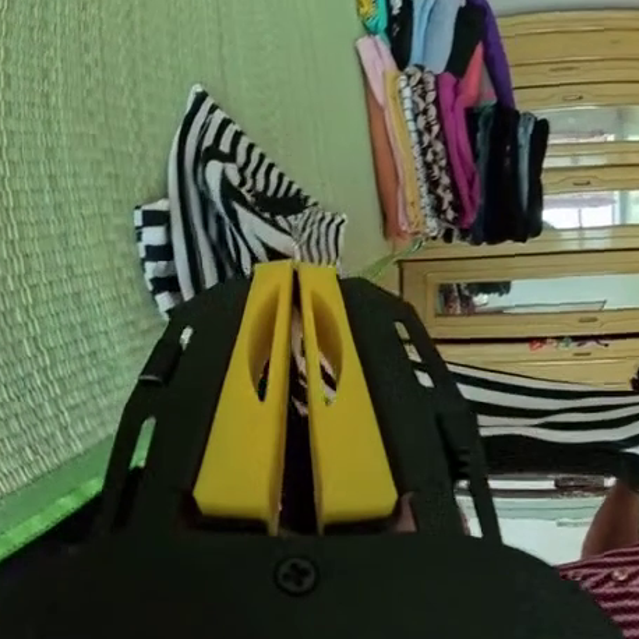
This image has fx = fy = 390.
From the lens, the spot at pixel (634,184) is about 1294 mm away.
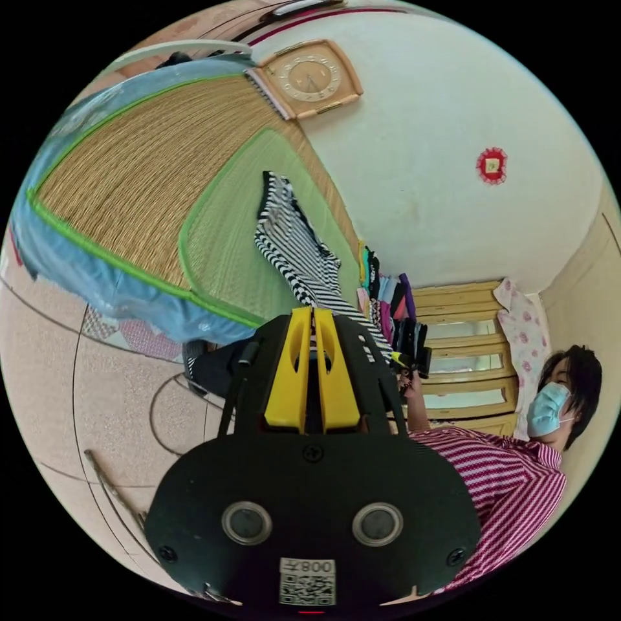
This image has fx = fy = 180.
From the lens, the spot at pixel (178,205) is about 213 mm away.
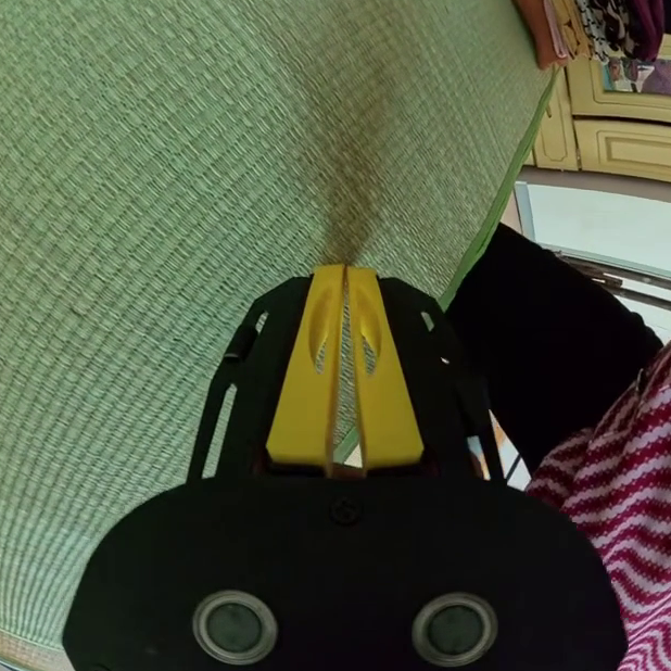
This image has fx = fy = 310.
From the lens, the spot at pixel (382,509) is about 54 mm away.
